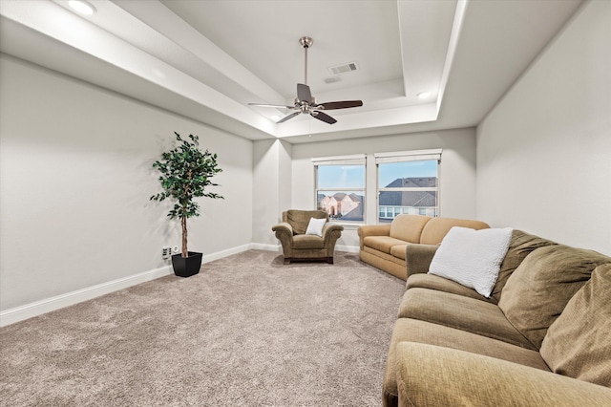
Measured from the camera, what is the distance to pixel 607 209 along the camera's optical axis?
4.80 feet

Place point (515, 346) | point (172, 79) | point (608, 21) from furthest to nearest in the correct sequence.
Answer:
point (172, 79), point (608, 21), point (515, 346)

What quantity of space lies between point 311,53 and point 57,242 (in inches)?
141

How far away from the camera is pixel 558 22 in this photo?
182 centimetres

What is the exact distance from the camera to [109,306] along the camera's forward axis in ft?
8.83

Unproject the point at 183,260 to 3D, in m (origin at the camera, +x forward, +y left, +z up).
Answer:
(3.64, 1.68, -0.79)

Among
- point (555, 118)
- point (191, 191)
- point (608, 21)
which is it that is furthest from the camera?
point (191, 191)

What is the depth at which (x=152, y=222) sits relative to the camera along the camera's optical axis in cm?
362

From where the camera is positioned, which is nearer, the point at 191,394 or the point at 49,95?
the point at 191,394

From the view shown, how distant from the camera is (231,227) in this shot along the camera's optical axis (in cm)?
510

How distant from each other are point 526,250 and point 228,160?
4.53 m

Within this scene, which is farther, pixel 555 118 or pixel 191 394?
pixel 555 118

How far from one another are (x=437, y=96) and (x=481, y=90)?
97cm

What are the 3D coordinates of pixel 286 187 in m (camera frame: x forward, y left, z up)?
(5.80, 0.41, 0.35)

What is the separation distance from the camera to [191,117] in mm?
4117

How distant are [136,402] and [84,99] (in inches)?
119

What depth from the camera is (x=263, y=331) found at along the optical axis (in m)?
2.20

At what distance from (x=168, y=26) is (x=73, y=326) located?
9.56ft

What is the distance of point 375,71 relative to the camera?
391cm

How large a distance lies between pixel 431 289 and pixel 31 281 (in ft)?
11.6

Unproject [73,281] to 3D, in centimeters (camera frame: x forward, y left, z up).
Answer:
(278, 245, -82)

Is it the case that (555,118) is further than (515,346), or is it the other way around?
(555,118)

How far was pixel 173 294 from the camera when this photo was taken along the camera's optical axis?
302 cm
